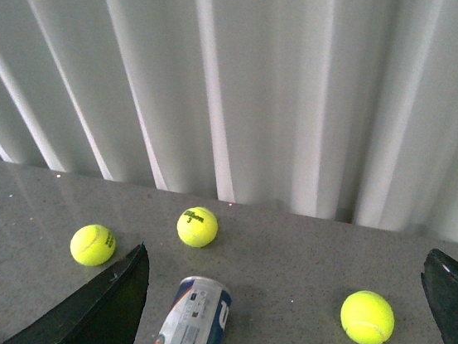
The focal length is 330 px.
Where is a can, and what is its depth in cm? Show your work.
Location: (190, 335)
Edges: (164, 323), (220, 342)
Apparent span = sqrt((220 - 164)^2 + (342 - 323)^2) = 59 px
Real span ≈ 7.2 cm
Depth = focal length * real span / apparent span = 330 * 7.2 / 59 = 40.3 cm
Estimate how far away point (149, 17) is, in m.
0.486
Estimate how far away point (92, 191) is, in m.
0.708
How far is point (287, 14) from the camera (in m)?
0.450
